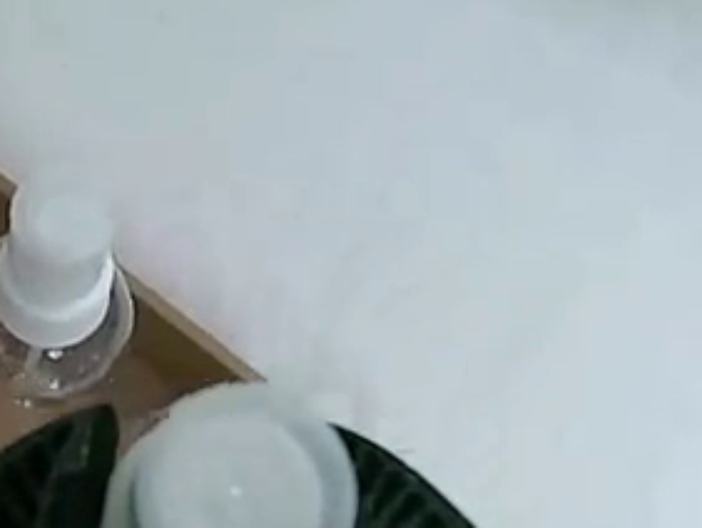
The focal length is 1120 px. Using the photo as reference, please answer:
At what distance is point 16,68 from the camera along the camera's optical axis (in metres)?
0.34

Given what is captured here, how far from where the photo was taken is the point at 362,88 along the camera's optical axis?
0.38m

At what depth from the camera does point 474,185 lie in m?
0.39

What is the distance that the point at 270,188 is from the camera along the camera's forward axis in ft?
1.19

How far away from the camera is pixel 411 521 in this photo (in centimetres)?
11.6

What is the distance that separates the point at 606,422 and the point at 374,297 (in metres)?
0.09

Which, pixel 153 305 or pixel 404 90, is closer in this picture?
pixel 153 305

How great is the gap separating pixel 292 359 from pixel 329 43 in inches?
4.31

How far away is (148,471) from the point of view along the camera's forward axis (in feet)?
0.39

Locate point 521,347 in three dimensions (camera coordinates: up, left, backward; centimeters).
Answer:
(-2.8, -5.6, -37.7)

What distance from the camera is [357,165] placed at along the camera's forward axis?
14.71 inches

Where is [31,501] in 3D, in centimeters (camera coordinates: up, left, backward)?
(-2.5, 3.4, -11.5)

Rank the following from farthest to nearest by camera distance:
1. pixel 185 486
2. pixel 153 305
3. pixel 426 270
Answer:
pixel 426 270
pixel 153 305
pixel 185 486

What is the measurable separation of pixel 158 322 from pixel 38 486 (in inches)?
7.65

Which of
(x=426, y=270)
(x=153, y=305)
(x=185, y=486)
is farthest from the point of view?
(x=426, y=270)

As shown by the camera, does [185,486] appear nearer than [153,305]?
Yes

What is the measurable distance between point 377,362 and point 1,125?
0.14m

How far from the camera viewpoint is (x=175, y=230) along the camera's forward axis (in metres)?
0.35

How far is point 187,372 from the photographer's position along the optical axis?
325 millimetres

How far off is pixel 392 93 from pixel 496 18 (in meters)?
0.05

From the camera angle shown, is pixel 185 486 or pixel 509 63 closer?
pixel 185 486

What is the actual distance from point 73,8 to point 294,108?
7.8cm

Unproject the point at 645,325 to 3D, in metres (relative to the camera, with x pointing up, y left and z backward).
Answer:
(-0.021, -0.100, -0.394)
